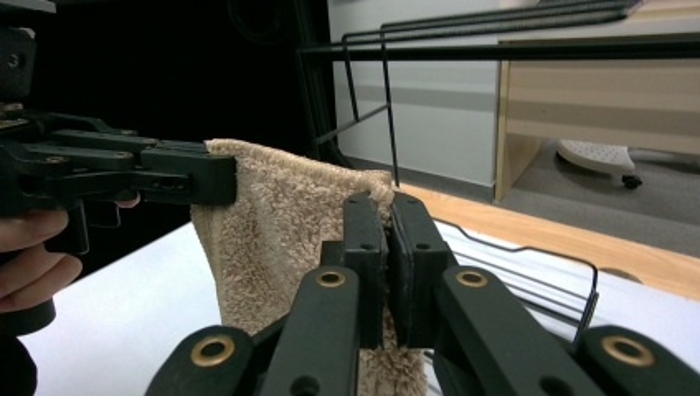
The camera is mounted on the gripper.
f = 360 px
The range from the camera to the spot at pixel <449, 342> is 7 centimeters.
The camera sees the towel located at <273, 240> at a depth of 15 centimeters.
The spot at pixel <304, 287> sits 7 centimeters from the camera.
